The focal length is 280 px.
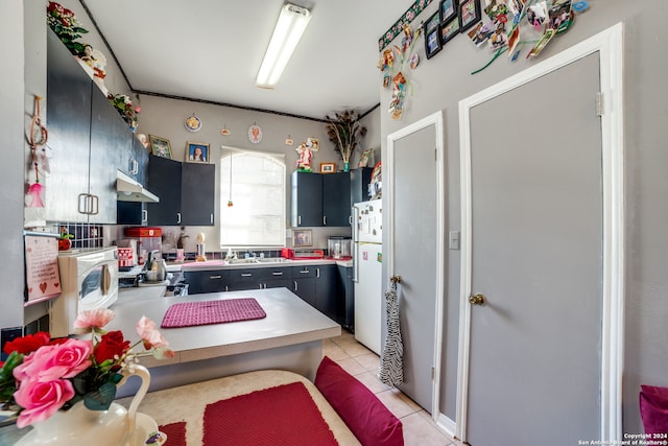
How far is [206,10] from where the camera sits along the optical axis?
2.23 metres

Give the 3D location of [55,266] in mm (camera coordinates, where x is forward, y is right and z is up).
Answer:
(1179, -1157, -182)

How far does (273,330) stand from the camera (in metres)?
1.29

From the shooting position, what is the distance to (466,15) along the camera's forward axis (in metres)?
1.73

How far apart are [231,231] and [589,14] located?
390cm

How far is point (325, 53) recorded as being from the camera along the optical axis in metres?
2.78

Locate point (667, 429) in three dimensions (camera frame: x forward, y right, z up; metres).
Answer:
(0.89, 1.05, -0.65)

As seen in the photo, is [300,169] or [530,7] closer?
[530,7]

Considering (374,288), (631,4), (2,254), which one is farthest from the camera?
(374,288)

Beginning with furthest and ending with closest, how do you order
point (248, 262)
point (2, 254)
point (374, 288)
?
point (248, 262) → point (374, 288) → point (2, 254)

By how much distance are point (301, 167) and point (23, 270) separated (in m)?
3.41

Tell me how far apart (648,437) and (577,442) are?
400 mm

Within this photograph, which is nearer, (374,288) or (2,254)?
(2,254)

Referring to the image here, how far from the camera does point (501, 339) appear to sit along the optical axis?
1.55 meters

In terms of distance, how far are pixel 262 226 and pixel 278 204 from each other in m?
0.40

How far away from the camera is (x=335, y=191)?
4.14 meters

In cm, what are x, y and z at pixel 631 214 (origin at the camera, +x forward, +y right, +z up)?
(109, 115, 3)

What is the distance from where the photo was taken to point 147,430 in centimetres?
72

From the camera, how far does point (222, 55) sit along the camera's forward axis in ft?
9.16

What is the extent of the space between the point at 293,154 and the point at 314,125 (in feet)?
1.89

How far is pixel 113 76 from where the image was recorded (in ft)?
9.20

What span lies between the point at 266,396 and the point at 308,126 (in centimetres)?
402

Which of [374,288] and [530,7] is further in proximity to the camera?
[374,288]
